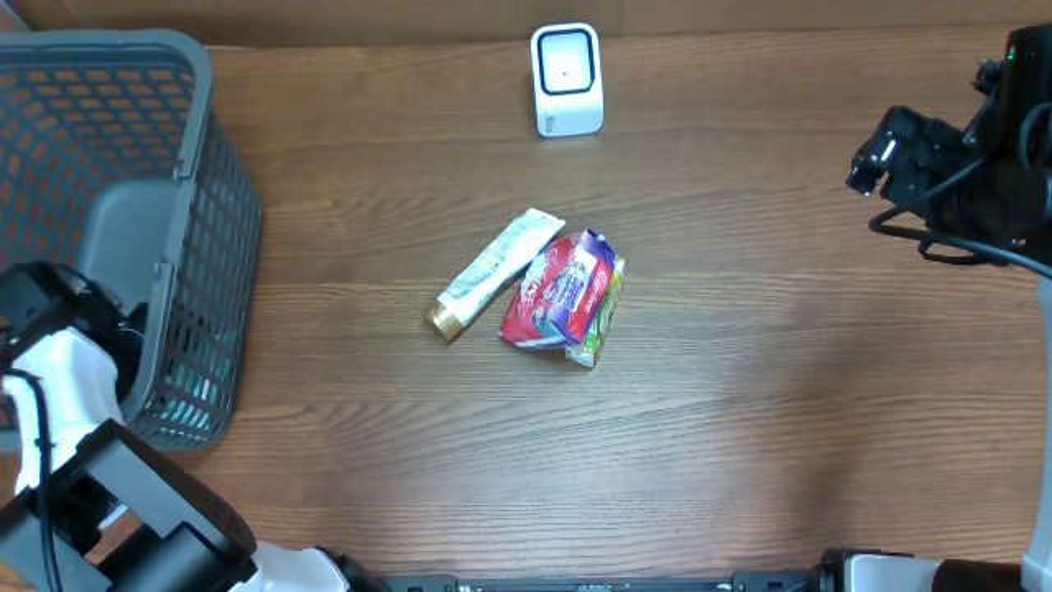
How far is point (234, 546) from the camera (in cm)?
46.5
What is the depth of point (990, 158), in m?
0.49
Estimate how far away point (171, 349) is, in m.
0.78
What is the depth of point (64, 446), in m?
0.46
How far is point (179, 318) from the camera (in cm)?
80.0
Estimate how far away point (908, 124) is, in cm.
55.6
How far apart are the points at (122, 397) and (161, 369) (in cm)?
4.9
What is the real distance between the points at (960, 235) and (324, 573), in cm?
58.8
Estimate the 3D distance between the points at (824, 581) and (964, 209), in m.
0.37
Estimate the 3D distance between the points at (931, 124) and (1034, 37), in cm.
10.4
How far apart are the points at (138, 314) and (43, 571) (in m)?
0.40
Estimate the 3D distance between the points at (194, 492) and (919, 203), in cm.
53.8
